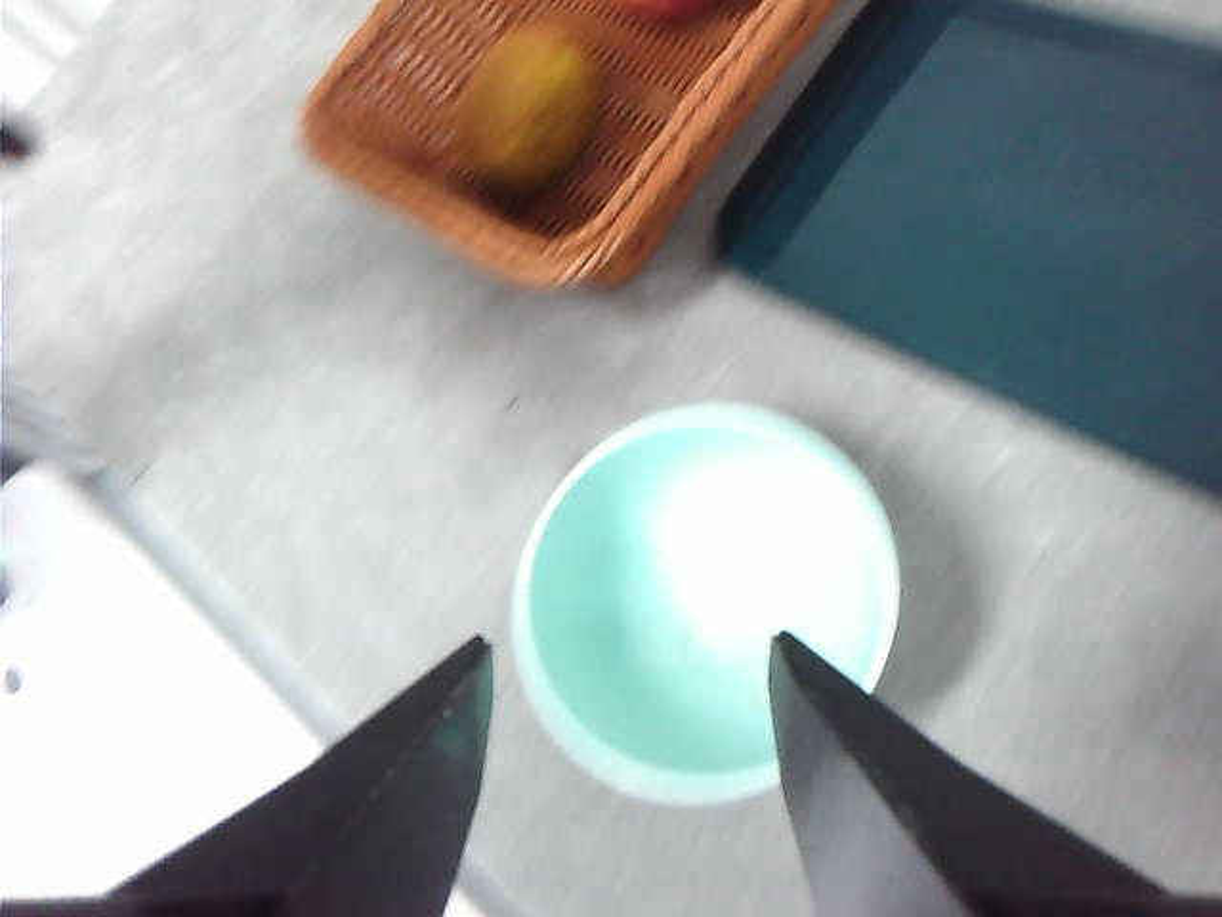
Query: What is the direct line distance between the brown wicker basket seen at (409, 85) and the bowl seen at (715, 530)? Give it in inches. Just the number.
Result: 10.6
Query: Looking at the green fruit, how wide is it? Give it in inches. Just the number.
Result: 2.2
